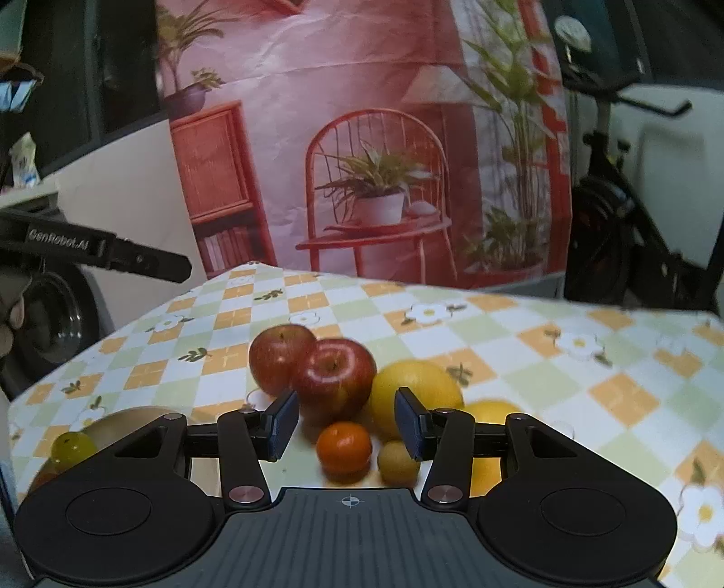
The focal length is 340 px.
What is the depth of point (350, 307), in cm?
43.2
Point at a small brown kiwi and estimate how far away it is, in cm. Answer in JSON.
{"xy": [398, 462], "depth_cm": 18.4}
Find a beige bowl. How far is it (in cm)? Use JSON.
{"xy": [122, 419], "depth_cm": 24.2}
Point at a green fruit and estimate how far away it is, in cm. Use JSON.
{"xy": [73, 448], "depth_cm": 18.6}
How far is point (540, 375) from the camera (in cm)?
25.3
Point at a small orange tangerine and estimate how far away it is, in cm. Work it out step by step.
Position in the image: (344, 448)
Edges: (316, 450), (371, 446)
Size in the image = √((371 - 316)² + (450 - 446)²) = 55 px
Physical size ≈ 3.4 cm
Depth = focal length × physical size / size in the image = 340 × 3.4 / 55 = 21.0 cm
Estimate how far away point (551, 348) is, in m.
0.283
